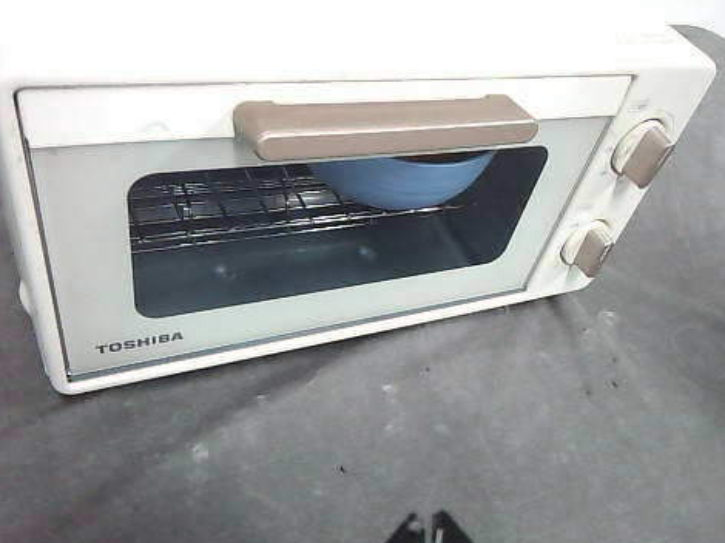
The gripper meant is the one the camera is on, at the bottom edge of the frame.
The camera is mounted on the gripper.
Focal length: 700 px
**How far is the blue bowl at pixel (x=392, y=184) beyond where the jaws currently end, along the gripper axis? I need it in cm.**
27.3

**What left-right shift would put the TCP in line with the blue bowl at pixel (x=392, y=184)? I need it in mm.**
left 21

